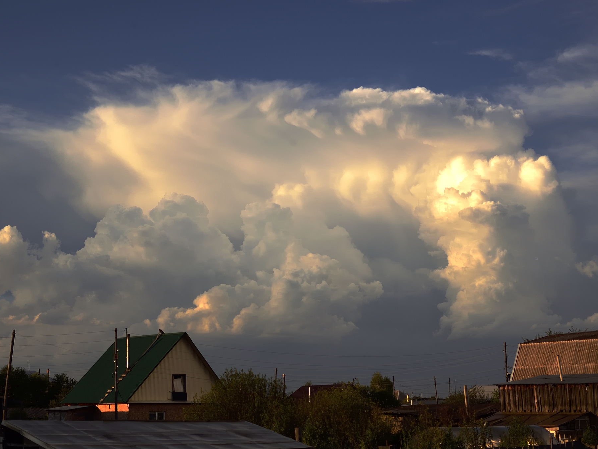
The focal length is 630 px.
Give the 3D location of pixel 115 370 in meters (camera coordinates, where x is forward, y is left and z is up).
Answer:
(56.78, 16.40, -13.09)

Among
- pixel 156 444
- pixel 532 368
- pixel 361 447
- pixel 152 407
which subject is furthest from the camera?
pixel 532 368

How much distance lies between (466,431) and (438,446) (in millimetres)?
2184

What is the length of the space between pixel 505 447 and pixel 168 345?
36053 mm

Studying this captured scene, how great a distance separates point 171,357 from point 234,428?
3396 centimetres

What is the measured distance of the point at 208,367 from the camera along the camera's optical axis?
66716 millimetres

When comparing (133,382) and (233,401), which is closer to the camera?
(233,401)

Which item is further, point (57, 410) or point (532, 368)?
point (532, 368)

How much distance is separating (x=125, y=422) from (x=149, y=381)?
111ft

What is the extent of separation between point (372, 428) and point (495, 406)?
1326 inches

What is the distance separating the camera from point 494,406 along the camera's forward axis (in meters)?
67.7

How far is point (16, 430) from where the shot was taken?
23678 mm

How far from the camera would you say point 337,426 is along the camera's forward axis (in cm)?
3954

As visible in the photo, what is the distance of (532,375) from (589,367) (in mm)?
7433

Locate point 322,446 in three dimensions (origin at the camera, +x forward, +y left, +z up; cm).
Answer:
(3824, -143, -1342)

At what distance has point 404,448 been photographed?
37442 mm

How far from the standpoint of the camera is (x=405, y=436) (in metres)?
42.2

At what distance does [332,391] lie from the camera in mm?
41543

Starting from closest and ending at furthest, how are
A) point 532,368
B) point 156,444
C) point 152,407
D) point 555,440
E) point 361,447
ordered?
1. point 156,444
2. point 361,447
3. point 555,440
4. point 152,407
5. point 532,368

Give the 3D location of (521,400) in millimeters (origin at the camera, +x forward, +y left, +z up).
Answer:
(59553, -21058, -16592)

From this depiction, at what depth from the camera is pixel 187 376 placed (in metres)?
64.1

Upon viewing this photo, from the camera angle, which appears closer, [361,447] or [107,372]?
[361,447]

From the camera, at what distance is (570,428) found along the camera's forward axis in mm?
52351
